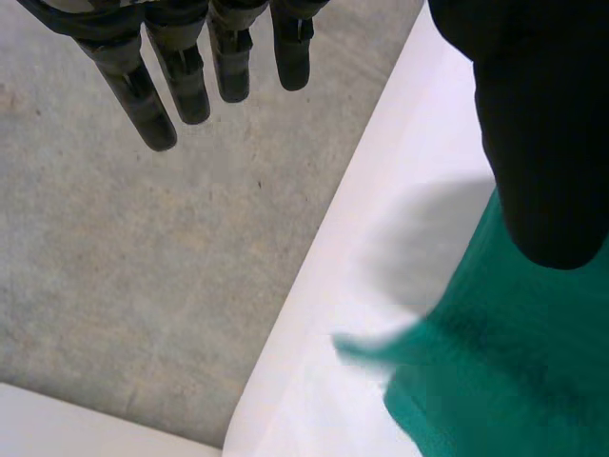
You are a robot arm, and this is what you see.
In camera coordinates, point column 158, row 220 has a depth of 48.3 centimeters.
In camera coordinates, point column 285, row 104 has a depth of 49.7 centimeters.
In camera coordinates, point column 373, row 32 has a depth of 50.8 centimeters.
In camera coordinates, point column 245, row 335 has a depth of 52.0 centimeters.
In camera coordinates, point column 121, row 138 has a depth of 46.4 centimeters.
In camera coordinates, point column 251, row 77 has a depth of 48.5 centimeters.
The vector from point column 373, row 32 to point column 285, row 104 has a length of 15.8 centimeters.
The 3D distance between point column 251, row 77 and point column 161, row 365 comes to 40.2 centimeters.
